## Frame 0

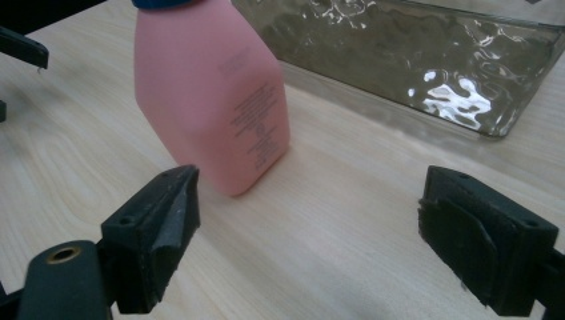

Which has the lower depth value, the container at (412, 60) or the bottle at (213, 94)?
The bottle.
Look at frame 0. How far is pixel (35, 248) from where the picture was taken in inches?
Approx. 7.3 inches.
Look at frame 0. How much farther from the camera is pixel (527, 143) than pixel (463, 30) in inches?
Approx. 1.1 inches.
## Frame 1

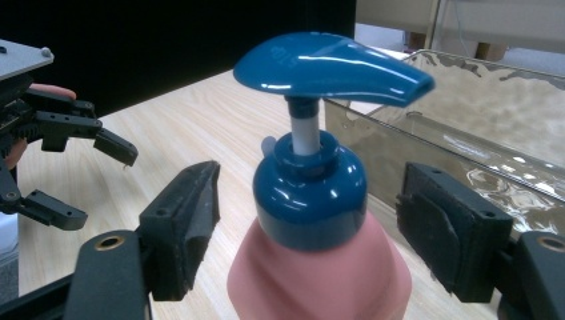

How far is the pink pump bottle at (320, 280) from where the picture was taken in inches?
Approx. 3.7 inches.
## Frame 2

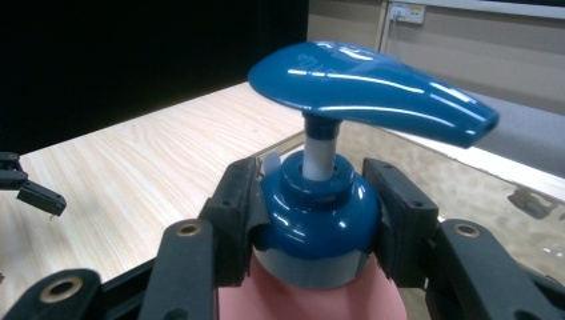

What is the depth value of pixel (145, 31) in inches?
Approx. 40.1 inches.
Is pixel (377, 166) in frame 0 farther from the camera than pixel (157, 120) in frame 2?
No.
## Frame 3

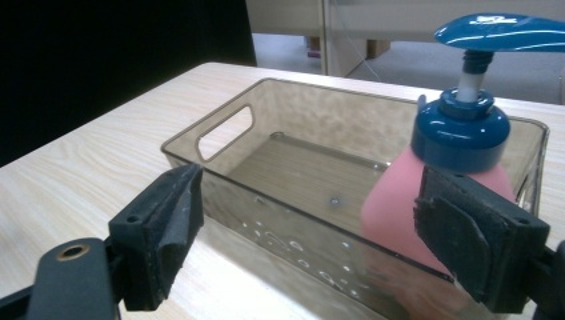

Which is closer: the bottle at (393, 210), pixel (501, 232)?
Pixel (501, 232).
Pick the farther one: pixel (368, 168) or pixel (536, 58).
Pixel (536, 58).
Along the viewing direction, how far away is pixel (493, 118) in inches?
Approx. 4.7 inches.
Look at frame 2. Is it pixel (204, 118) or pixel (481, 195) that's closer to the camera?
Pixel (481, 195).
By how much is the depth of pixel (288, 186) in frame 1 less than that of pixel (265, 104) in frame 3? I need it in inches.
10.3 inches.
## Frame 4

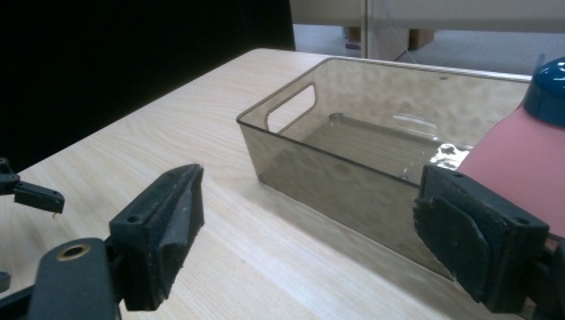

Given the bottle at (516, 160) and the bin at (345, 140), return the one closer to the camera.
The bottle.
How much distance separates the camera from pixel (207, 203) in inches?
Approx. 11.7 inches.
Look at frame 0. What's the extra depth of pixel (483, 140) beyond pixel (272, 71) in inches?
Approx. 1.6 inches.
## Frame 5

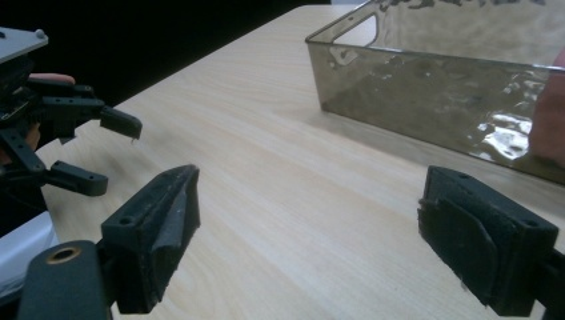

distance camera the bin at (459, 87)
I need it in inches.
Approx. 7.4 inches.
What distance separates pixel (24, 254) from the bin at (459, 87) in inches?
Approx. 60.5 inches.
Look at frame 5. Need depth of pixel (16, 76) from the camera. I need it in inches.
Approx. 9.3 inches.
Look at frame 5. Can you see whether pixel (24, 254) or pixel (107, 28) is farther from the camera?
Pixel (24, 254).
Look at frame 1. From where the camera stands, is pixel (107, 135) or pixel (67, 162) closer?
Pixel (107, 135).
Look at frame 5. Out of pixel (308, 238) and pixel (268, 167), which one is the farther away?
Pixel (268, 167).
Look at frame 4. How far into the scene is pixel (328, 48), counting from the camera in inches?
Approx. 96.9 inches.
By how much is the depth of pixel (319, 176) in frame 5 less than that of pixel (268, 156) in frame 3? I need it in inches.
4.1 inches.
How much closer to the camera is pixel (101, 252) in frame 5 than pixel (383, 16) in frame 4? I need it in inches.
59.6 inches.
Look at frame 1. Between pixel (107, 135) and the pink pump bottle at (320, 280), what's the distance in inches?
Approx. 10.2 inches.
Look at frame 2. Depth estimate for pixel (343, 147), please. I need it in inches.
Approx. 15.1 inches.
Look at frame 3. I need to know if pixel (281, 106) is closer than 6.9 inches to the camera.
No.
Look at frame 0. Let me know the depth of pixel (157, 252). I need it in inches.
Approx. 2.7 inches.
